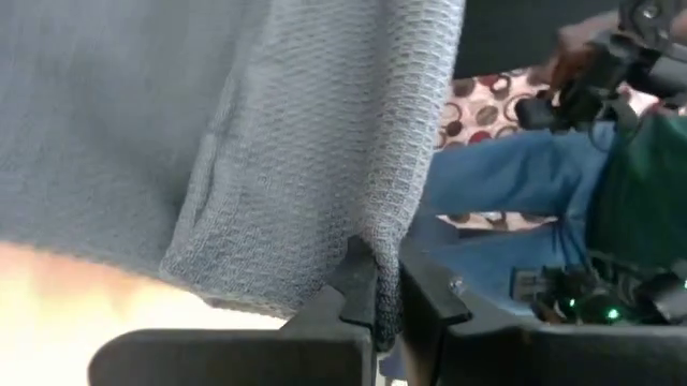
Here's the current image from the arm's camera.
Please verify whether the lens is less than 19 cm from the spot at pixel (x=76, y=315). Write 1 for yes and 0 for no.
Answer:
1
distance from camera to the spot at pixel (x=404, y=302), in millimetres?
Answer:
81
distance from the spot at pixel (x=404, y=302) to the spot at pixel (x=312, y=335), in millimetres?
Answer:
50
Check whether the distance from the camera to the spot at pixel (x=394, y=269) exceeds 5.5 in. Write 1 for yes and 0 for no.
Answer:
0
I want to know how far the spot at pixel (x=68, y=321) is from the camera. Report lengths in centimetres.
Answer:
11.1
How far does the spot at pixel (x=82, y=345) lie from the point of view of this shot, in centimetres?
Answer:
11.3
